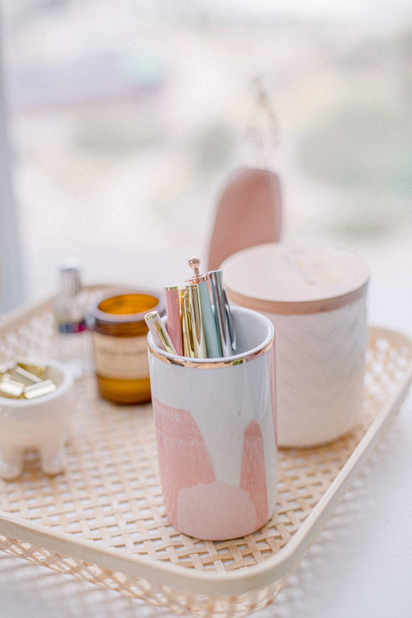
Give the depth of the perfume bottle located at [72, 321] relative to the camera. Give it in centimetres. Approximately 76.2 cm.
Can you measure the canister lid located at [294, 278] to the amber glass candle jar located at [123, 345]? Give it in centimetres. Approximately 14.2 cm.
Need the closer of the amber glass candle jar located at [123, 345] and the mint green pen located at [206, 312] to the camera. The mint green pen.
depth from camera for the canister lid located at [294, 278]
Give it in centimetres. Approximately 64.6 cm.
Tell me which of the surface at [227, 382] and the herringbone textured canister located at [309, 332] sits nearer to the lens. The surface at [227, 382].
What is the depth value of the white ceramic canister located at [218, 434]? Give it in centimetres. Approximately 54.6 cm.
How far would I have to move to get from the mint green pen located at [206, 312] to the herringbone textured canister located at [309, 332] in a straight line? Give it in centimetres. Approximately 9.6 cm.
